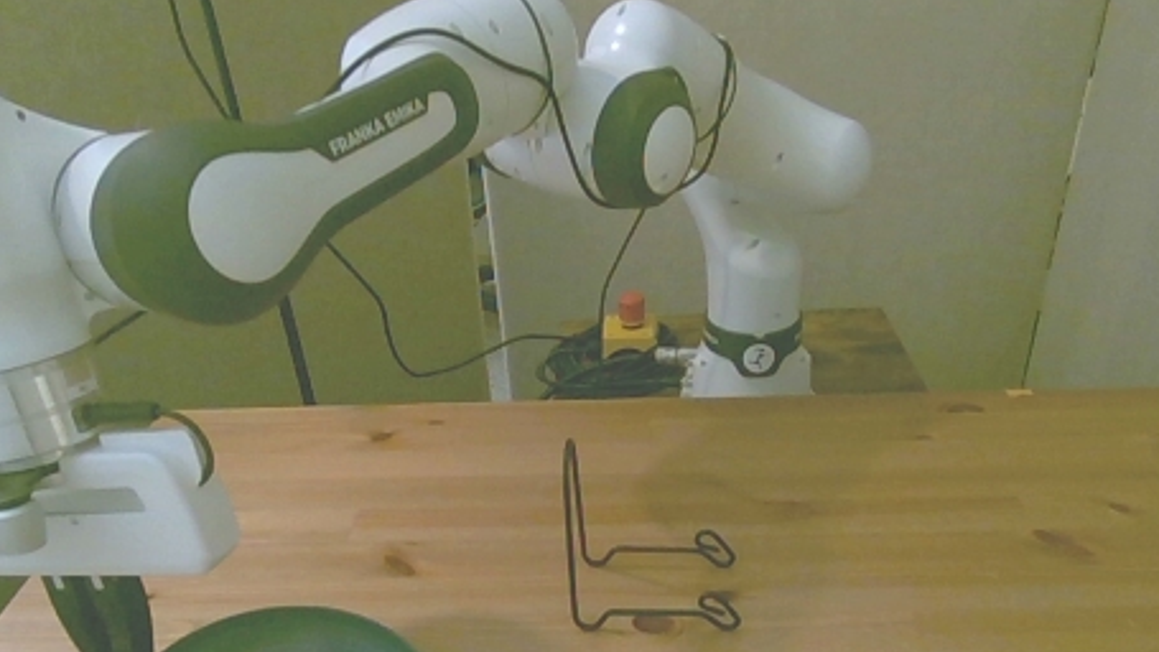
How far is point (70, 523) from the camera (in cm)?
54.3
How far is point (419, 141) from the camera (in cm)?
58.2
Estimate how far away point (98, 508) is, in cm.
53.4
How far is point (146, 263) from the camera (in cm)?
47.0
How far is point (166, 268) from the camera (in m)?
0.471
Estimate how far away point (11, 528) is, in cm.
55.5
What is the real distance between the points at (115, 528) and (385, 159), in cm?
25.0
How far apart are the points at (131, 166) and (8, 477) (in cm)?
18.1
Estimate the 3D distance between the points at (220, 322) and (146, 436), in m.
0.074
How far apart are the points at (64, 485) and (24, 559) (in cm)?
6.2
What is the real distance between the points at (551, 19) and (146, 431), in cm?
41.2
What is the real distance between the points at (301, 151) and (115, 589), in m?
0.269
